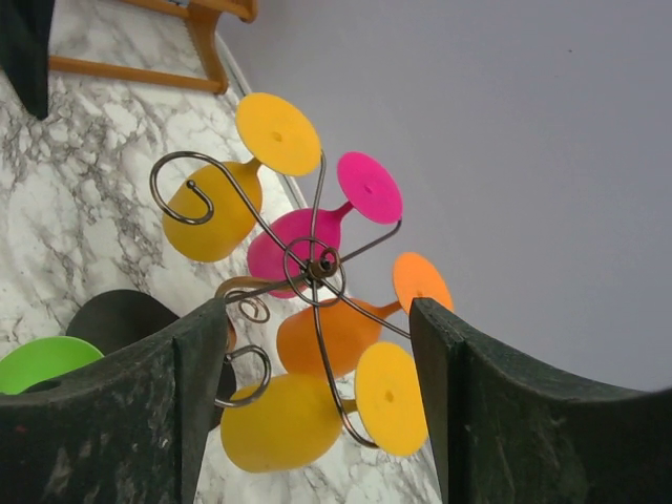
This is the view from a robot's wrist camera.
From the lens, the spot at pixel column 550, row 98 is about 52.8 cm away.
From the lens, the spot at pixel column 194, row 298 is about 59.0 cm away.
From the lens, the spot at pixel column 44, row 112 is about 24.8 cm away.
From the lens, the spot at pixel column 505, row 99 is about 56.1 cm away.
From the lens, the spot at pixel column 30, row 481 is about 5.6 cm away.
From the lens, the spot at pixel column 88, row 266 is about 50.8 cm away.
The distance of the spot at pixel column 550, row 98 from the spot at pixel column 88, row 266 is about 62.2 cm.
